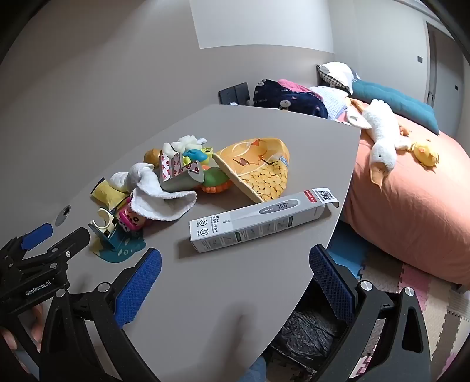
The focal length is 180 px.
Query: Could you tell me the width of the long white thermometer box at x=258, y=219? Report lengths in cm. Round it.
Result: About 3 centimetres, judging by the image.
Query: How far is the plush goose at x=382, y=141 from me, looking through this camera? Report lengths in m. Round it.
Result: It's roughly 0.62 metres from the lens.
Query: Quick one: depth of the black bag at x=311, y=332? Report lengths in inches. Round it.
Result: Approximately 23 inches.
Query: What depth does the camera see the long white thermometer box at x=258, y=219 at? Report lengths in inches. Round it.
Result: The camera is 7 inches from the long white thermometer box at x=258, y=219.
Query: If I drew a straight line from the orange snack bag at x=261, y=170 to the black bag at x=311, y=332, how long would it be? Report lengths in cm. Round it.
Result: ~79 centimetres
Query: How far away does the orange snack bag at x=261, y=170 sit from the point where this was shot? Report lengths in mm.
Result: I'd say 222 millimetres.
